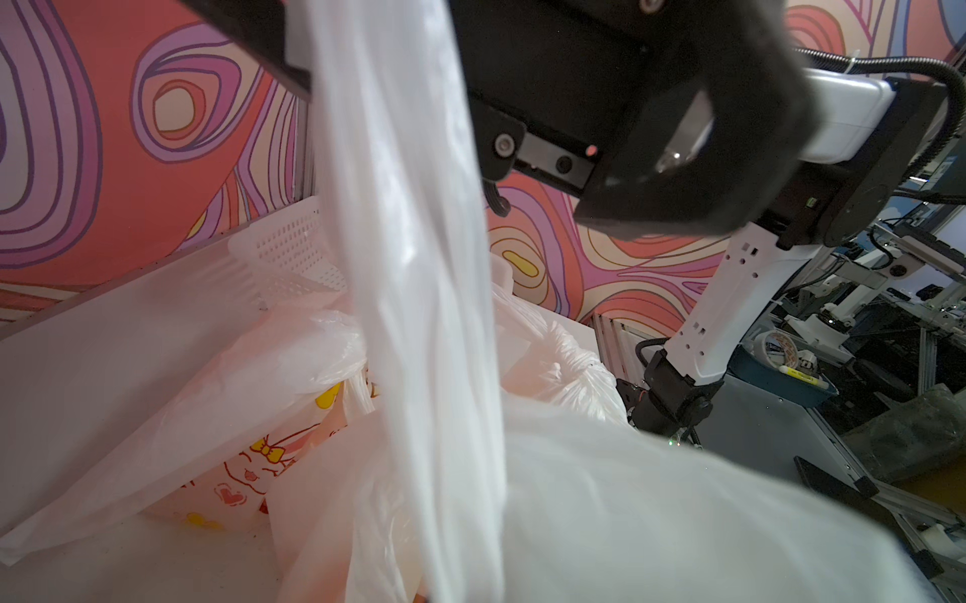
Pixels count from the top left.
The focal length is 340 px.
To center the gripper on the plastic bag seen at x=300, y=350, go left or right?
(A) right
(B) left
(B)
If the hand keeps moving straight where it points, how far until the fingertips are level with the plastic bag seen at x=300, y=350?
(A) 101mm
(B) 207mm
(C) 145mm
(C)
